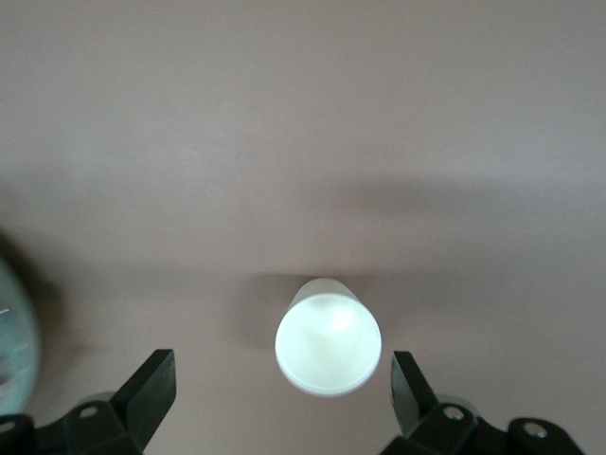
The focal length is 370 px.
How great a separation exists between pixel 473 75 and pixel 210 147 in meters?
0.239

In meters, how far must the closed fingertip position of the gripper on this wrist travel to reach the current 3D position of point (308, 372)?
0.116

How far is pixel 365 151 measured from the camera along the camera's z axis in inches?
12.83

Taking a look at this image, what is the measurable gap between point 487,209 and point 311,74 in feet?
0.653

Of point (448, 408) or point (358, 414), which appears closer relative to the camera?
point (448, 408)

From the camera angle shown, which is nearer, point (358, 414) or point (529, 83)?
point (529, 83)

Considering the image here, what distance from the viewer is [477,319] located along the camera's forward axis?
34.8cm

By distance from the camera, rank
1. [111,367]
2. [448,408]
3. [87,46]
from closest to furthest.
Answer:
1. [448,408]
2. [87,46]
3. [111,367]

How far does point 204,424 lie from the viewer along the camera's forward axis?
1.198ft

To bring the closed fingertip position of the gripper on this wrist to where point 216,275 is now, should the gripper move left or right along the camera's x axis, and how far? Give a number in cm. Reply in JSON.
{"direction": "left", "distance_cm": 7.3}

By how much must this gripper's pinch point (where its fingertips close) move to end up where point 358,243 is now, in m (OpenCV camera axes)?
(0.058, -0.052, 0.174)

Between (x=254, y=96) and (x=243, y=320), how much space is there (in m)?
0.205

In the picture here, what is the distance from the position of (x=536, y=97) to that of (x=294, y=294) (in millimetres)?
278

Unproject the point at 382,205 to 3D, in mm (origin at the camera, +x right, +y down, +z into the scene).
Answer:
(69, -24, 333)

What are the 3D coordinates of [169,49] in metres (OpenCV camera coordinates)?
(-0.117, -0.157, 0.314)

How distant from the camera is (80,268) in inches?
13.46

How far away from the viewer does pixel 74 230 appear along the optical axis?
0.337m

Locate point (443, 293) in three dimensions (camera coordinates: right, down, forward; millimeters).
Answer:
(130, 58, 345)

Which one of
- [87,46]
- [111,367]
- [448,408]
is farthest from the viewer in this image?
[111,367]

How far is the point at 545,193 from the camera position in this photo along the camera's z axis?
13.02 inches

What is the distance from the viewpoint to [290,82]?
318 mm

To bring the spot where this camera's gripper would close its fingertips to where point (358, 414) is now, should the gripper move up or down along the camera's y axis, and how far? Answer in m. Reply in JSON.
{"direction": "down", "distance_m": 0.120}

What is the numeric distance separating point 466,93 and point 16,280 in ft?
1.442

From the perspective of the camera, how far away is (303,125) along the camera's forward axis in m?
0.323

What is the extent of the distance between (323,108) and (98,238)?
0.238 m

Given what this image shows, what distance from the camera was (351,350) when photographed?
0.904 ft
